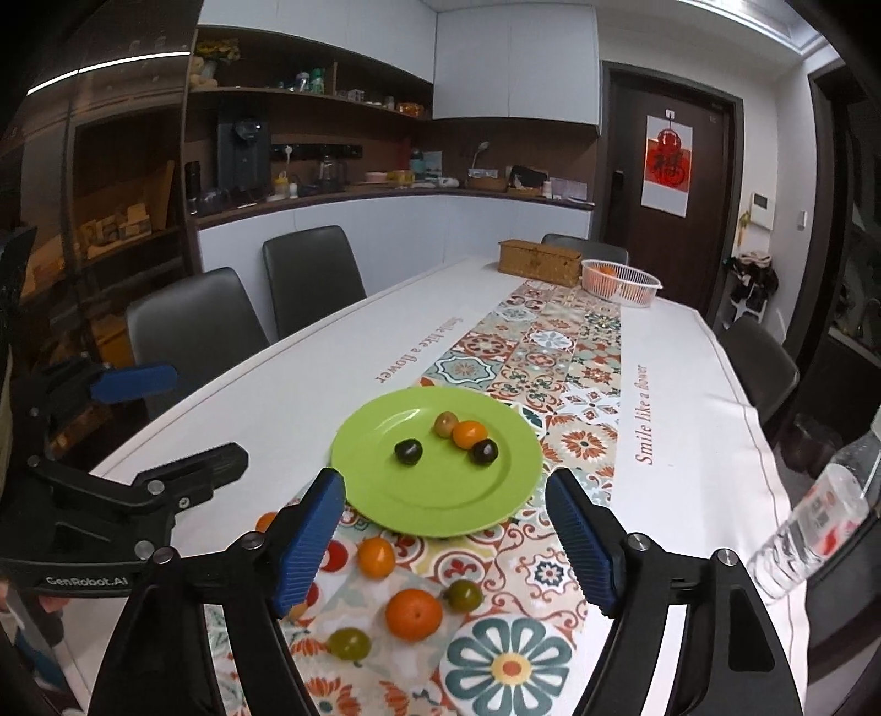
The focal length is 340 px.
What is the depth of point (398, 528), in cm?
25.8
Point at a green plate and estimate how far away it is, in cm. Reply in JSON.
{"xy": [445, 495], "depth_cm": 30.7}
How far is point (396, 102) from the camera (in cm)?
167.0
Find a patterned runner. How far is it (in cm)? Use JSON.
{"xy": [545, 351], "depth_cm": 57.3}
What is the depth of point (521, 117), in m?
1.44
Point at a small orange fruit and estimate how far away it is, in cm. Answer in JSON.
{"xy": [469, 431], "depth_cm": 35.0}
